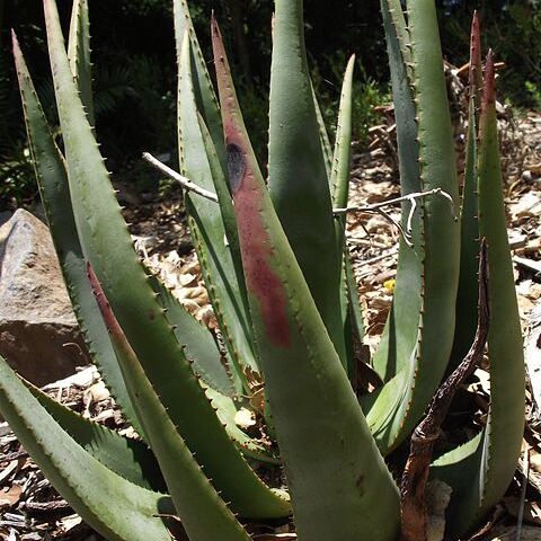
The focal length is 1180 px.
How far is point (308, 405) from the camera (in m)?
0.998
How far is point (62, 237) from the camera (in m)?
1.352
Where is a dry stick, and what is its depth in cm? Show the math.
Pixel: (393, 202)
Opposite edges: (335, 214), (453, 204)
Span in the image = √((453 − 335)² + (214 − 204)²) = 118 px
Physical span ≈ 12.6 cm
Depth = focal length × physical span ÷ span in the image = 1180 × 12.6 ÷ 118 = 126.0 cm
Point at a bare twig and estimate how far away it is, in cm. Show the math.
Pixel: (397, 201)
Opposite edges: (333, 211), (450, 195)
Span in the image = √((450 − 333)² + (211 − 195)²) = 118 px
Physical span ≈ 11.9 cm
Depth = focal length × physical span ÷ span in the image = 1180 × 11.9 ÷ 118 = 119.0 cm
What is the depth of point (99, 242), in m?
1.131
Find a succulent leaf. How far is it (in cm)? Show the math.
Pixel: (502, 349)
Opposite edges: (478, 522), (491, 55)
Span in the image = √((491 − 478)² + (522 − 55)²) = 467 px
Physical span ≈ 44.2 cm
Depth = focal length × physical span ÷ span in the image = 1180 × 44.2 ÷ 467 = 111.7 cm
